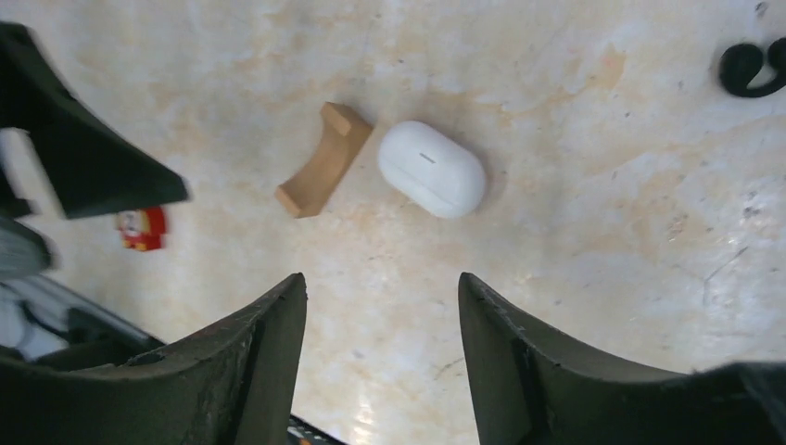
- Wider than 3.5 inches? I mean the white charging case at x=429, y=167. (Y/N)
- N
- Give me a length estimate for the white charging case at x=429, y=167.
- approx. 2.5 inches
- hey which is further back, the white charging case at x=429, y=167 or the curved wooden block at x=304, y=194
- the curved wooden block
